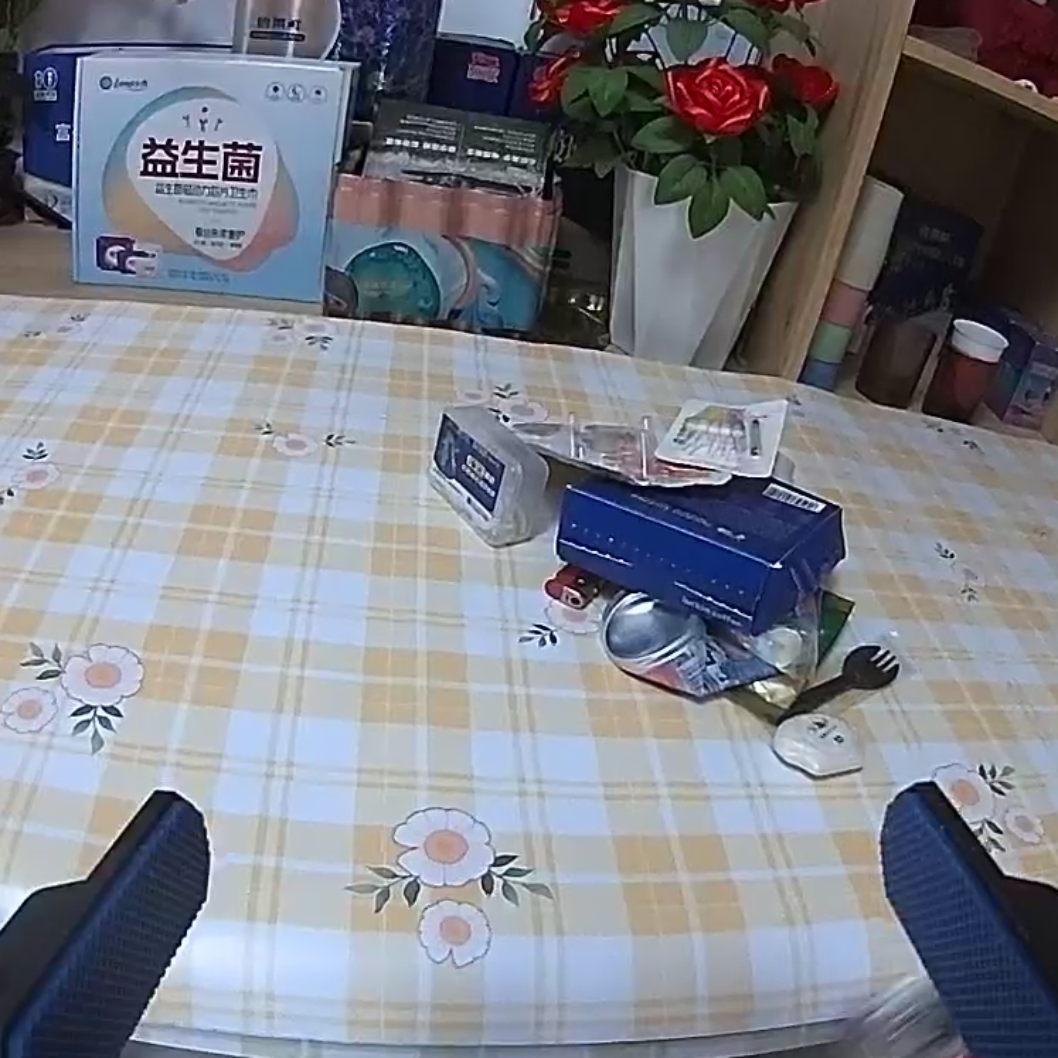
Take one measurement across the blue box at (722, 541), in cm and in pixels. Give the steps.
Real size ≈ 13.6 cm
Edges: (576, 484), (825, 582)
Size in pixels = √((825 - 576)² + (582 - 484)²) = 268 px
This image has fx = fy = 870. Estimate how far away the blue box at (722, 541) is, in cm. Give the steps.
Distance = focal length · real size / size in pixels = 870 · 13.6 / 268 = 44.1 cm
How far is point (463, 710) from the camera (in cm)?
38.8
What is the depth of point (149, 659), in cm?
36.9
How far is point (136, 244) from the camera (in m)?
0.759
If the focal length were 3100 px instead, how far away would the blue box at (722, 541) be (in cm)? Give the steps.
Distance = focal length · real size / size in pixels = 3100 · 13.6 / 268 = 157.3 cm
